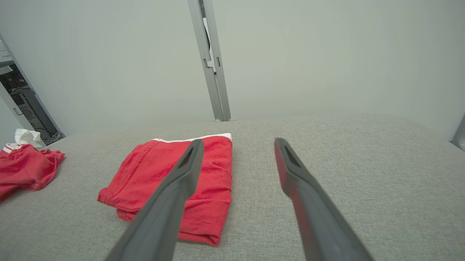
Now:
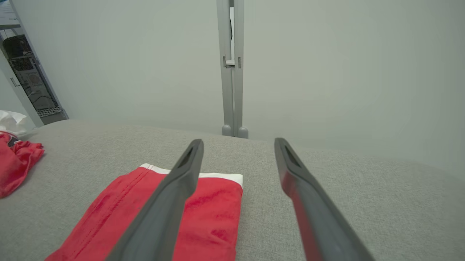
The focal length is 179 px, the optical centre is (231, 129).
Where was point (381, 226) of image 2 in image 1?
[337, 150]
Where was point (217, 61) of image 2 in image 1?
[199, 63]
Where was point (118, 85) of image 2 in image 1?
[113, 100]
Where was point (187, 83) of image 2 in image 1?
[176, 88]
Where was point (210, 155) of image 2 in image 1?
[205, 133]
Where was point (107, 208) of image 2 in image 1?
[136, 163]
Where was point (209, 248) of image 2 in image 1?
[212, 172]
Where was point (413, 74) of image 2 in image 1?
[362, 47]
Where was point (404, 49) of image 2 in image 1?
[349, 27]
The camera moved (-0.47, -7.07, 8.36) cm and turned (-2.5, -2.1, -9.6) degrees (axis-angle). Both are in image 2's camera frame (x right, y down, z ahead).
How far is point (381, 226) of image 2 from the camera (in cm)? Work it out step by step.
In image 1: (337, 150)
Lens distortion: too large to triangulate
Depth by eye ≈ 22.1 cm
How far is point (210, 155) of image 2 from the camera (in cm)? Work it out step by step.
In image 1: (205, 133)
Lens distortion: small
With the camera's turn undone = (205, 133) rotated by (2.5, 2.1, 9.6) degrees = (212, 121)
Disparity in y = 121 - 155 = -34 px
Pixels from centre = 121 - 129 = -8 px
Depth = (focal length * move down - pixels from centre * move ahead) / disparity = (179 * (-7.07) - (-8) * 8.36) / (-34) = (-1265.53 - (-66.88)) / (-34) = -1198.65 / (-34) = 35.3 cm
